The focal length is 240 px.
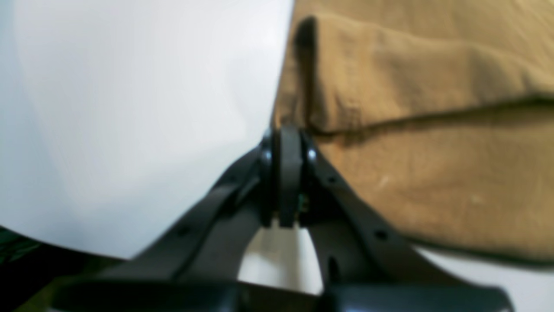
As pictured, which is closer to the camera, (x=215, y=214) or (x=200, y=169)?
(x=215, y=214)

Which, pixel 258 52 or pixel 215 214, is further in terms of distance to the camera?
pixel 258 52

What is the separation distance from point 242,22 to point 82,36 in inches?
2.93

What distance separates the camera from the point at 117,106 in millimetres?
110

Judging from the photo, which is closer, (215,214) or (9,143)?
(215,214)

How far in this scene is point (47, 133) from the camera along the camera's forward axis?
109mm

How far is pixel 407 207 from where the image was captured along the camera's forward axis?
126mm

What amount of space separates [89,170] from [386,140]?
0.15m

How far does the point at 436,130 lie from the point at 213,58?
125 mm

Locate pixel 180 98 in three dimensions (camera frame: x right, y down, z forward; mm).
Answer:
(-48, -28, 112)

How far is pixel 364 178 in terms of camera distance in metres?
0.13

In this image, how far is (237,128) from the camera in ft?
0.37

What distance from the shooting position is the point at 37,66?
0.11 meters

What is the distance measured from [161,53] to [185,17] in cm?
2.0

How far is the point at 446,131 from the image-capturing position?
0.13 metres

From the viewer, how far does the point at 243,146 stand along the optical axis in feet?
0.37

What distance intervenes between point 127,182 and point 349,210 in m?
0.10

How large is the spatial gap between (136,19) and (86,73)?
0.03 metres

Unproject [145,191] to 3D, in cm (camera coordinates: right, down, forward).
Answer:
(-6.5, 1.5, 11.1)

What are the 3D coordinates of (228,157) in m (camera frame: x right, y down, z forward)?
(-0.026, -0.001, 0.113)

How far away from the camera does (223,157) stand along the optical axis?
113 millimetres
